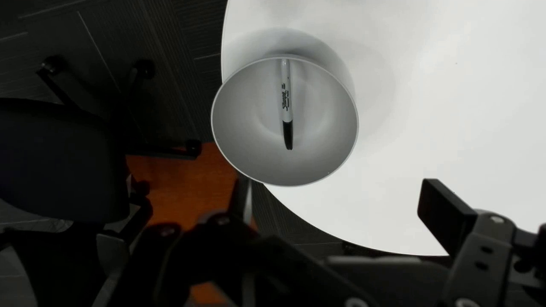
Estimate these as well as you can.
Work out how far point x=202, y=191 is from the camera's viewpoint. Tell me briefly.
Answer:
It's roughly 144.2 centimetres from the lens.
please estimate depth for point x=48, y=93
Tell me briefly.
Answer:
Close to 126.3 centimetres.
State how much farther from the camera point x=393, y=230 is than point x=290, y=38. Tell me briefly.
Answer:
Point x=393, y=230 is farther by 15.1 centimetres.
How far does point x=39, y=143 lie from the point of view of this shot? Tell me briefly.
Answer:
87.5 centimetres, roughly.
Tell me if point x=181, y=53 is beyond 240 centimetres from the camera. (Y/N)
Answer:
N
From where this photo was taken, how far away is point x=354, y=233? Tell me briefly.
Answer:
Roughly 53.2 centimetres.
